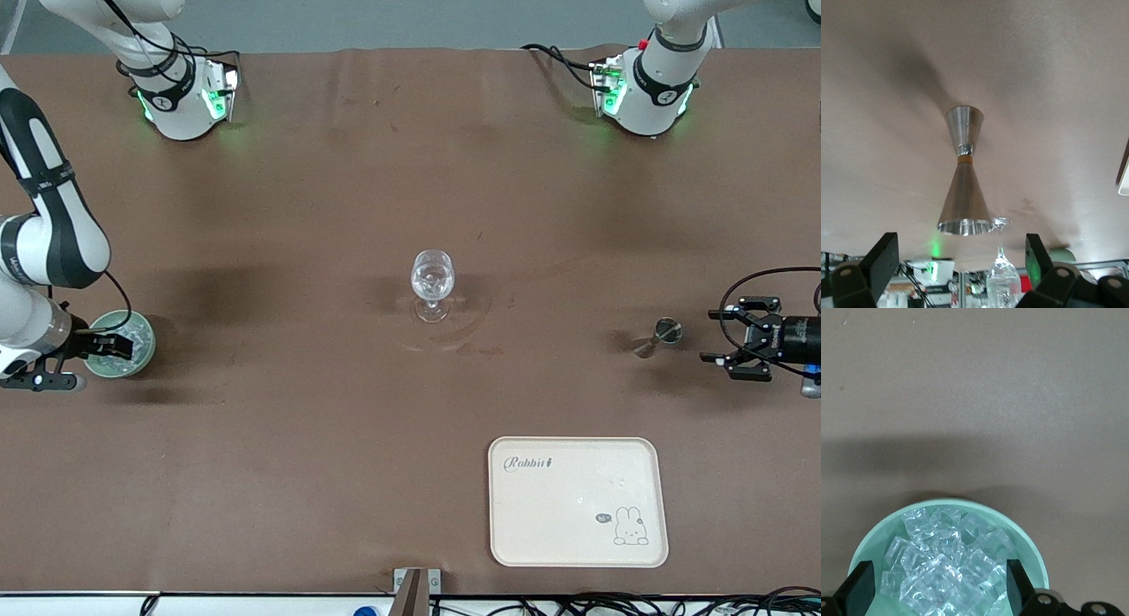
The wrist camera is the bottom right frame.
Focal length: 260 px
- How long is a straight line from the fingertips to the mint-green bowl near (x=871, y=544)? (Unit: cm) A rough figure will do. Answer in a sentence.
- The distance from the fingertips to the mint-green bowl near (x=871, y=544) is 5 cm.
